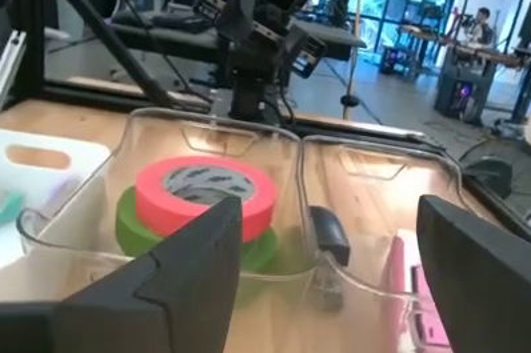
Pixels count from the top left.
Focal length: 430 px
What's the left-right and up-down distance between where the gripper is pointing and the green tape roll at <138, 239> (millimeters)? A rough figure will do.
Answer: 129 millimetres left and 132 millimetres down
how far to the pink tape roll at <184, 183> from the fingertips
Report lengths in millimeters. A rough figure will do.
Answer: 312 millimetres
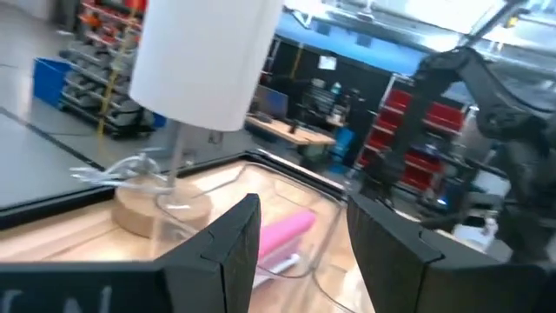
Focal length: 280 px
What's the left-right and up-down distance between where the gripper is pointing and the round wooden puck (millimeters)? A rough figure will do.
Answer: 206 millimetres left and 140 millimetres down
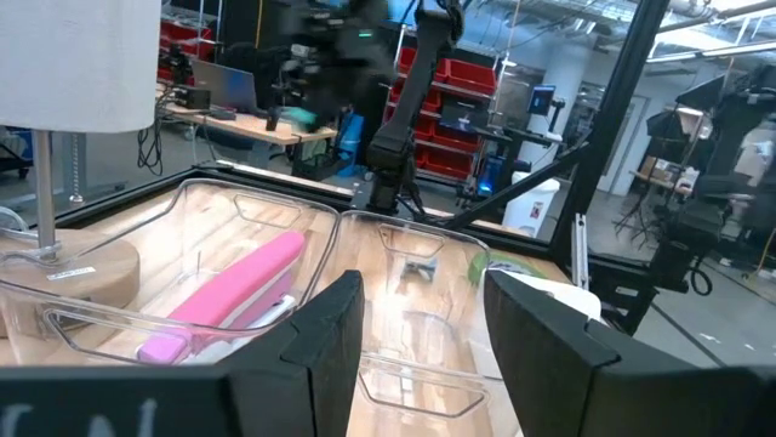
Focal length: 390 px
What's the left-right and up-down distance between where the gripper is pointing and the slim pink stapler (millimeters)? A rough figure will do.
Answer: 133 millimetres left and 106 millimetres down
